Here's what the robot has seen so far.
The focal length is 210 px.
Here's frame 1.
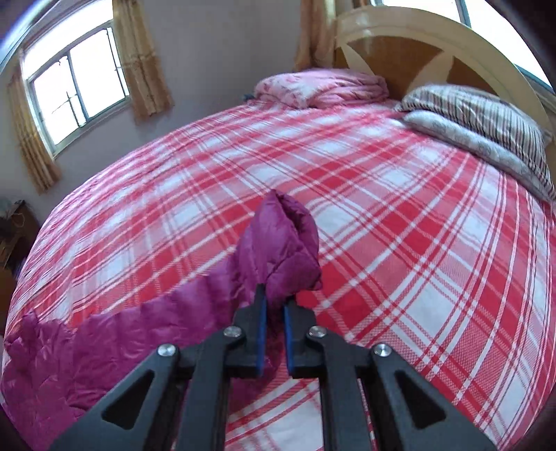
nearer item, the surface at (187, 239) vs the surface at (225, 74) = surface at (187, 239)
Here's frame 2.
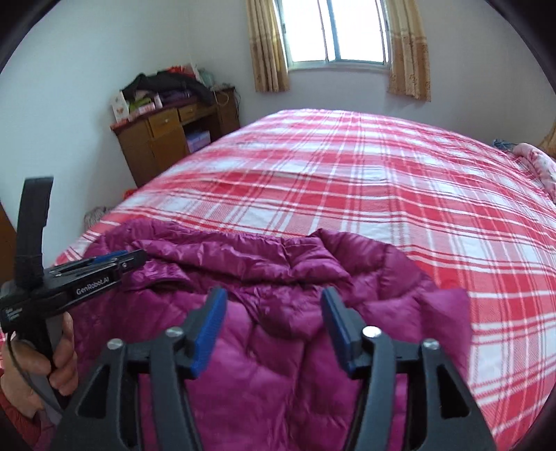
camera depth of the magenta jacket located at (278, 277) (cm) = 20.5
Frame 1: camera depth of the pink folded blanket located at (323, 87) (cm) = 63.6
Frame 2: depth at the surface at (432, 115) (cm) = 126.0
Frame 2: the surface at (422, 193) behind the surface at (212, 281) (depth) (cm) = 10.3
